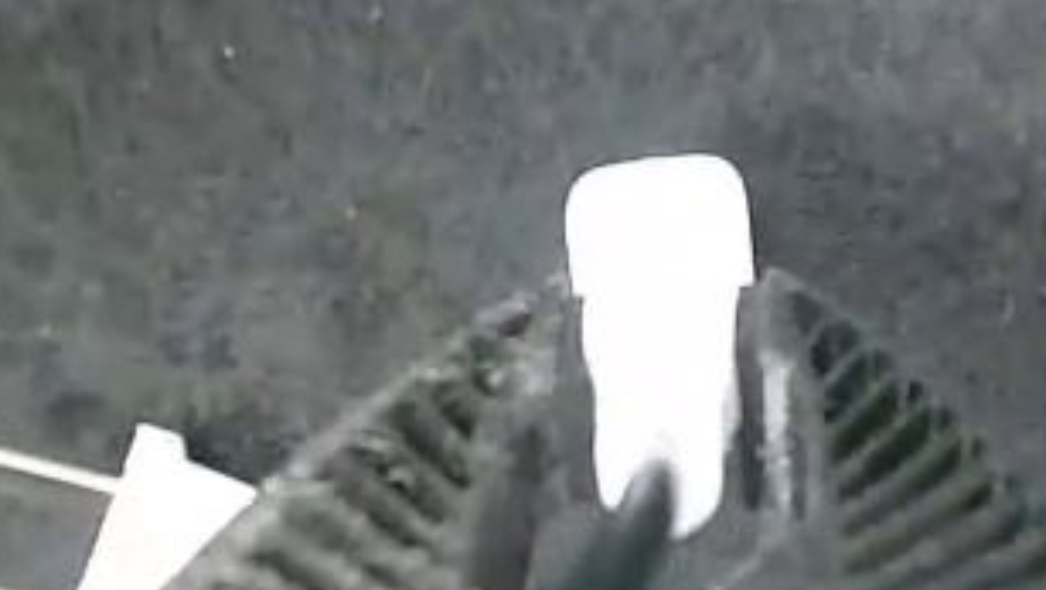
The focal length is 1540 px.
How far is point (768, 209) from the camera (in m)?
0.140
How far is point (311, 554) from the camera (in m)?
0.094
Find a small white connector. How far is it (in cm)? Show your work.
Pixel: (662, 260)
Edge pixels: (649, 158), (691, 531)
Size in the image = sqrt((691 - 649)**2 + (531 - 158)**2) = 375 px
Real size ~ 3.1 cm
Depth = focal length * real size / size in the image = 1540 * 3.1 / 375 = 12.7 cm
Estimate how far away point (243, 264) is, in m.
0.143
